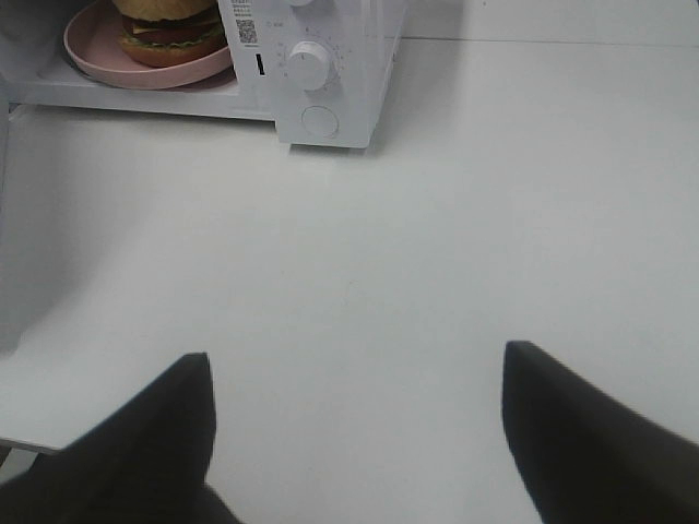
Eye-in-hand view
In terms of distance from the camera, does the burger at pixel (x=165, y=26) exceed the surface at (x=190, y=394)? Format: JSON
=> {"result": true}
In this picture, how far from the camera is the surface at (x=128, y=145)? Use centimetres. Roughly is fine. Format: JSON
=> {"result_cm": 58}
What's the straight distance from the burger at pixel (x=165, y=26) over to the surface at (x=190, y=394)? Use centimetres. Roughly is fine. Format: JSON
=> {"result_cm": 53}
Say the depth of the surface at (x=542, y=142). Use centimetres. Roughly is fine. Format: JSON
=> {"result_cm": 54}
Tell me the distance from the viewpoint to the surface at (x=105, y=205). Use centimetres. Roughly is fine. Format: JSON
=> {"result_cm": 52}
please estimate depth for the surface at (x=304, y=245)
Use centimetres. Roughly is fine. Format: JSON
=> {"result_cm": 47}
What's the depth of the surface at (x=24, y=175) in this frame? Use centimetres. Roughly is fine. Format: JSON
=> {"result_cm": 56}
